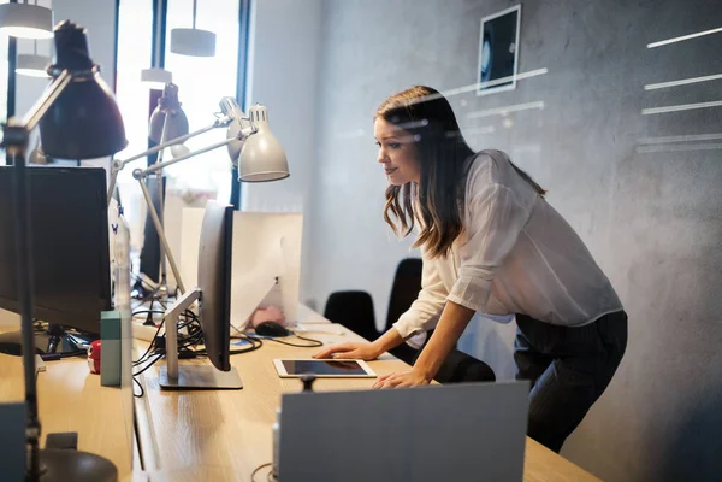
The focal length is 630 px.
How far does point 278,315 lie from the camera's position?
218cm

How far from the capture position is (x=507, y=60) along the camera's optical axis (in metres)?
2.71

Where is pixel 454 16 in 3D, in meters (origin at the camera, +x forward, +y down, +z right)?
(3.17, -1.12, 0.47)

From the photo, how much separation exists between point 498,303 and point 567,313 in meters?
0.18

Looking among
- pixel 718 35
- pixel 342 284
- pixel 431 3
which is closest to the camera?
pixel 718 35

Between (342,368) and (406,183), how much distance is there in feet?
1.83

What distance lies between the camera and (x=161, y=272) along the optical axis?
2.78m

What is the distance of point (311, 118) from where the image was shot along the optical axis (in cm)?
509

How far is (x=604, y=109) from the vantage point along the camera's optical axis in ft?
7.22

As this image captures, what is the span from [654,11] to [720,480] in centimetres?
142

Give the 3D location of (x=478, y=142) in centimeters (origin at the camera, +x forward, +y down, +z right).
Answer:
(291, -45, 54)

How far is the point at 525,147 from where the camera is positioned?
102 inches

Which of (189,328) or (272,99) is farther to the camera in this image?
(272,99)

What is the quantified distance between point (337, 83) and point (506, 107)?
2231mm

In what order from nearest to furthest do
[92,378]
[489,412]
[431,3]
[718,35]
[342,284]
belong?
1. [489,412]
2. [92,378]
3. [718,35]
4. [431,3]
5. [342,284]

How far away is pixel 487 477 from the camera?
2.73 feet

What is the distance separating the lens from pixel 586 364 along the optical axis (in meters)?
1.63

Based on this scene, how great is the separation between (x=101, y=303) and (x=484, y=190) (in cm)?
93

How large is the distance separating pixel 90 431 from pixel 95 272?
0.46 metres

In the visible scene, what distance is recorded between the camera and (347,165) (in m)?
4.54

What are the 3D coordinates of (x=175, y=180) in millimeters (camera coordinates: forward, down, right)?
(4531, -434, -1328)

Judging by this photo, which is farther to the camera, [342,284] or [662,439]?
[342,284]

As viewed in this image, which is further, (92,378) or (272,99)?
(272,99)
